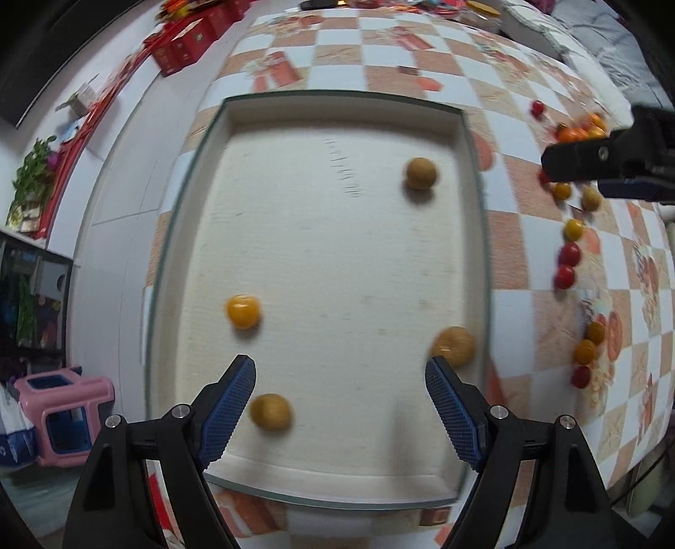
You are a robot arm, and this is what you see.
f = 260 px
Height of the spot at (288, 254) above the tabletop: 0.0 centimetres
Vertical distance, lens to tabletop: 16.6 centimetres
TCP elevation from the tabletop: 3.2 centimetres
